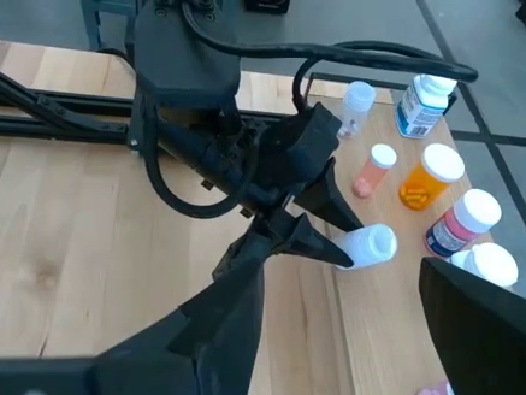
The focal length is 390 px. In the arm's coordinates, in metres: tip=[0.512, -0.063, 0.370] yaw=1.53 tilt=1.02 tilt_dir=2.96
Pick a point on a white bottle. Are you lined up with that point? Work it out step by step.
White bottle: at (423, 104)
Going straight down, the gripper lands: below the image
Gap right in the image ≈ 0.163 m
Gap up in the image ≈ 0.319 m
Image right, in the arm's axes = (cos(yaw), sin(yaw)) = (cos(1.53), sin(1.53)) = (0.041, 0.999)
Image up, in the arm's axes = (-sin(yaw), cos(yaw)) = (-0.999, 0.041)
Move = gap right · image right + gap up · image up = 0.163 · (0.041, 0.999) + 0.319 · (-0.999, 0.041) = (-0.312, 0.176) m
Target = tip + move = (0.512, -0.063) + (-0.312, 0.176) = (0.200, 0.113) m
Length of the move = √((-0.312)² + 0.176²) = 0.358 m
Lined up (within 0.02 m)? 0.358 ≥ 0.02, so no
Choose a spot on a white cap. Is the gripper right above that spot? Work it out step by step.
White cap: at (442, 160)
Going straight down, the gripper lands: below the image
Gap right in the image ≈ 0.167 m
Gap up in the image ≈ 0.227 m
Image right, in the arm's axes = (cos(yaw), sin(yaw)) = (cos(1.53), sin(1.53)) = (0.041, 0.999)
Image up, in the arm's axes = (-sin(yaw), cos(yaw)) = (-0.999, 0.041)
Move = gap right · image right + gap up · image up = 0.167 · (0.041, 0.999) + 0.227 · (-0.999, 0.041) = (-0.220, 0.176) m
Target = tip + move = (0.512, -0.063) + (-0.220, 0.176) = (0.292, 0.113) m
Length of the move = √((-0.220)² + 0.176²) = 0.282 m
Lined up (within 0.02 m)? 0.282 ≥ 0.02, so no
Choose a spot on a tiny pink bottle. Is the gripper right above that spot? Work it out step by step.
Tiny pink bottle: at (383, 157)
Going straight down, the gripper lands: below the image
Gap right in the image ≈ 0.103 m
Gap up in the image ≈ 0.220 m
Image right, in the arm's axes = (cos(yaw), sin(yaw)) = (cos(1.53), sin(1.53)) = (0.041, 0.999)
Image up, in the arm's axes = (-sin(yaw), cos(yaw)) = (-0.999, 0.041)
Move = gap right · image right + gap up · image up = 0.103 · (0.041, 0.999) + 0.220 · (-0.999, 0.041) = (-0.216, 0.112) m
Target = tip + move = (0.512, -0.063) + (-0.216, 0.112) = (0.296, 0.049) m
Length of the move = √((-0.216)² + 0.112²) = 0.243 m
Lined up (within 0.02 m)? 0.243 ≥ 0.02, so no
